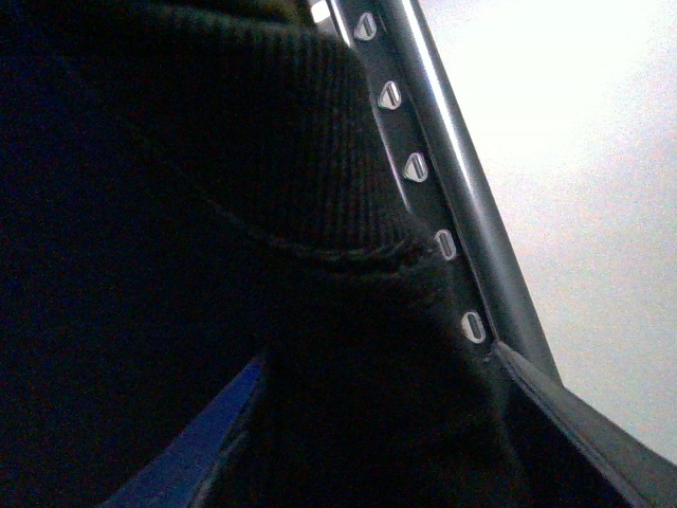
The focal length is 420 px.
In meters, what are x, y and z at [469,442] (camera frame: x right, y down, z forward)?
(0.024, 0.034, 0.078)

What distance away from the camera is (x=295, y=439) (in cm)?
8.2

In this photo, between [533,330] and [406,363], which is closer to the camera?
[406,363]

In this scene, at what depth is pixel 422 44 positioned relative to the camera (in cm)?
24.8

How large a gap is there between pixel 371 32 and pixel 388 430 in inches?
10.13

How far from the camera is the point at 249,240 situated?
0.068 m

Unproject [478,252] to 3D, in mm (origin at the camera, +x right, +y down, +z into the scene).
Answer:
(79, -4, 237)

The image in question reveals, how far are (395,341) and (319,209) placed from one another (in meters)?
0.025

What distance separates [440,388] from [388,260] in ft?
0.088

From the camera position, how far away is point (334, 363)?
0.241ft

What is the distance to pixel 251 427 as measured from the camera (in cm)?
7.3

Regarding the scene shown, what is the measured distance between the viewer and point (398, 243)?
6.6cm

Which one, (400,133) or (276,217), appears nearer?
(276,217)

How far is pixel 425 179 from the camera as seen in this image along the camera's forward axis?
255 mm

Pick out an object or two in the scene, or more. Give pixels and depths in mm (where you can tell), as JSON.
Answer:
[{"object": "collar", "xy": [212, 159]}, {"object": "rail", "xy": [450, 191], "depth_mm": 242}]

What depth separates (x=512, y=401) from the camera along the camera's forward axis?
3.07 inches

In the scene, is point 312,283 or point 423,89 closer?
point 312,283

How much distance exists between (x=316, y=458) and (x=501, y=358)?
0.134 feet
